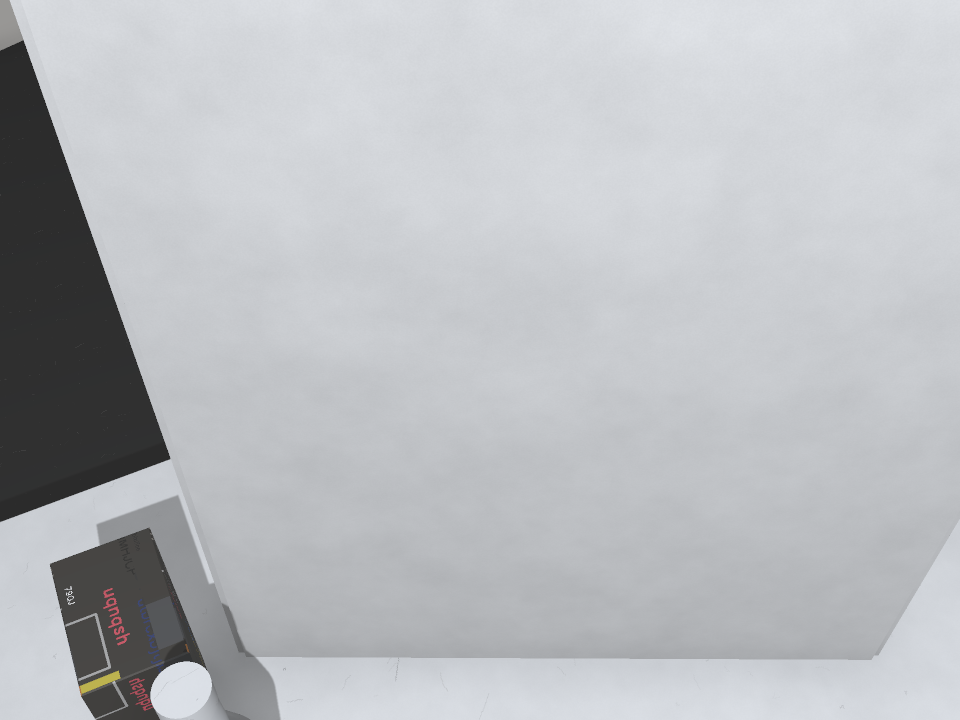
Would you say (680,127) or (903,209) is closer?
(680,127)

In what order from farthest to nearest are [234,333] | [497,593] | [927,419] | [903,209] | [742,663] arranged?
1. [742,663]
2. [497,593]
3. [927,419]
4. [234,333]
5. [903,209]

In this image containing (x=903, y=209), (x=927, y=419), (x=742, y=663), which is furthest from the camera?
(x=742, y=663)

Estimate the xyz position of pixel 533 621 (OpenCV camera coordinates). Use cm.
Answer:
(3.7, 18.3, 75.2)

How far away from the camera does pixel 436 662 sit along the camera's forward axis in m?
0.79

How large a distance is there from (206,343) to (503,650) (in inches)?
14.29

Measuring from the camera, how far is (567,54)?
417 millimetres

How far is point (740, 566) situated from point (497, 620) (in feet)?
0.57

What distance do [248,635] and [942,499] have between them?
474 millimetres

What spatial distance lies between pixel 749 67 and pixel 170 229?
260 millimetres

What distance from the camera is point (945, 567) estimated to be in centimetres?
84.5

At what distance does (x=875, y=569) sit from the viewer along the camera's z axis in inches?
27.51

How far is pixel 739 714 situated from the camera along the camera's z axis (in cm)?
76.4

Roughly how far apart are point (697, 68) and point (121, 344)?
1.69 meters

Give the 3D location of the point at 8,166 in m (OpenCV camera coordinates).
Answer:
(-1.003, -0.412, 2.282)

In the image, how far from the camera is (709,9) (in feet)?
1.32

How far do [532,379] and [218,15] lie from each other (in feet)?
0.80

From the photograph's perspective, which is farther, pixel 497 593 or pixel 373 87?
pixel 497 593

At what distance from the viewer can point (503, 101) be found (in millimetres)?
434

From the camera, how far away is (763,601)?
0.73 metres

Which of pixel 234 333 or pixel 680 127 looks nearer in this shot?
pixel 680 127

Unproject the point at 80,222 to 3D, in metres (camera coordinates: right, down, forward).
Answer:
(-0.805, -0.277, 2.161)

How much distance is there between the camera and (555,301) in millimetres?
518
